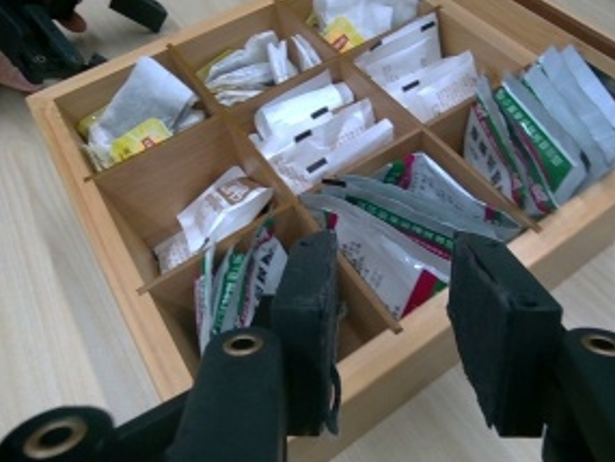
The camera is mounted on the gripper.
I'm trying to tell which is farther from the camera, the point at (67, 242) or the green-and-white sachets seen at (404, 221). Farther: the point at (67, 242)
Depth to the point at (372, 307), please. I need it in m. It's roughly 0.170 m from the lens.
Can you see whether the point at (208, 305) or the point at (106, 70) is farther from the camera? The point at (106, 70) is farther.
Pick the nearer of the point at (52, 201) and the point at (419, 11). Should be the point at (419, 11).
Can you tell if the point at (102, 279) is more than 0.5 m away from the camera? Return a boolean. False
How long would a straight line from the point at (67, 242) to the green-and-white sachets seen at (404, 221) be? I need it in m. They're about 0.216 m apart.
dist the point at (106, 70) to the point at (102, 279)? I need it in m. The distance is about 0.117 m.
